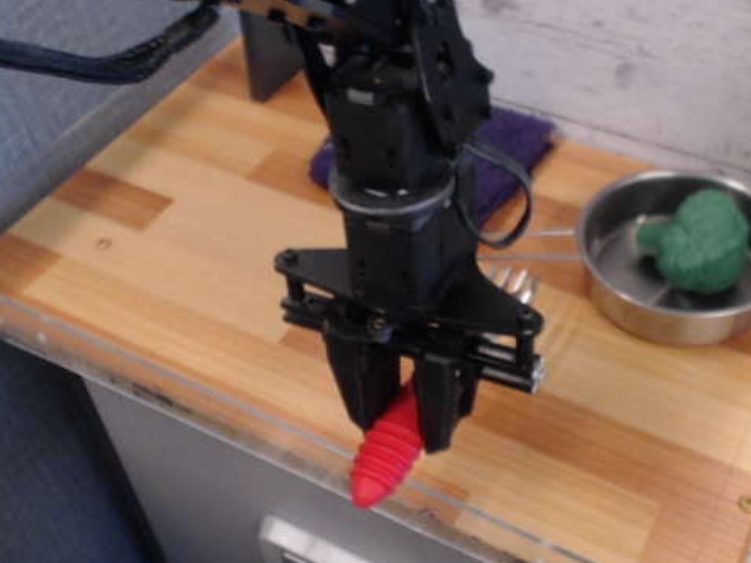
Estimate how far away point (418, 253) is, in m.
0.307
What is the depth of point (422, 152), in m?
0.290
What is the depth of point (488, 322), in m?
0.317
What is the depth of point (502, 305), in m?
0.323
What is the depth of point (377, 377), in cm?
36.4
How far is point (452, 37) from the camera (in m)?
0.272
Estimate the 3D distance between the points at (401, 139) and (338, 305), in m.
0.086
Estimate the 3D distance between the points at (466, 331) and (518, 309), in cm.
2.1
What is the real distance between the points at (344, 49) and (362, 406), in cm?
13.5
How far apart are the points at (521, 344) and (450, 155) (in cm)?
7.1
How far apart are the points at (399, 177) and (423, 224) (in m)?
0.020
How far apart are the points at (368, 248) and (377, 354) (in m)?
0.064
